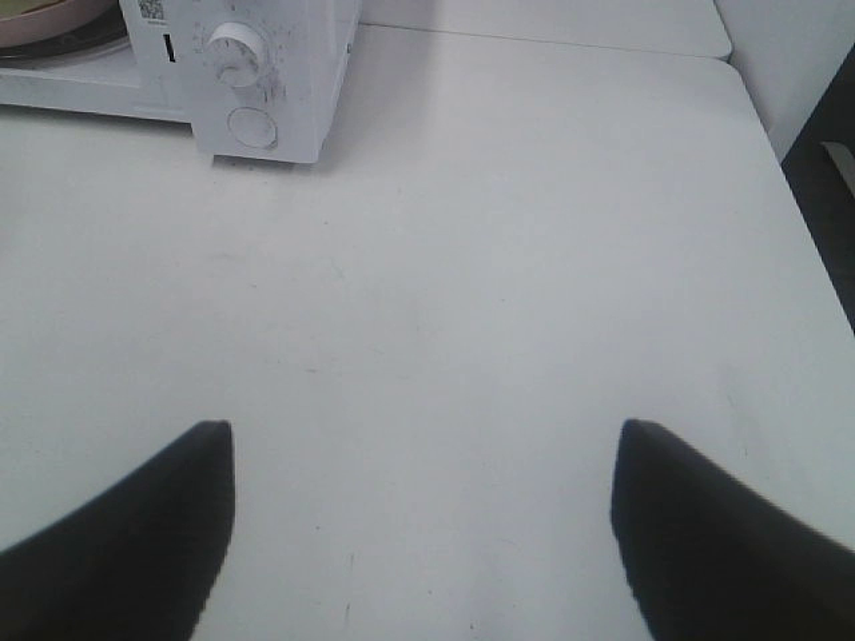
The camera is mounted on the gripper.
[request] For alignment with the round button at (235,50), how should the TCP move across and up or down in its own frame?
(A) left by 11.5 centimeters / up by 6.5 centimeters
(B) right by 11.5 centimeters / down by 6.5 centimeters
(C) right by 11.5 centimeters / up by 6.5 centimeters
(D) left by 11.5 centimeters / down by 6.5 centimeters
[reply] (A)
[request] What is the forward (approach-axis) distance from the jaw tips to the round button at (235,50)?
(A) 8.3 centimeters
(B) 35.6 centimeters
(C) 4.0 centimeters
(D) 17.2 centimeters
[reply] (B)
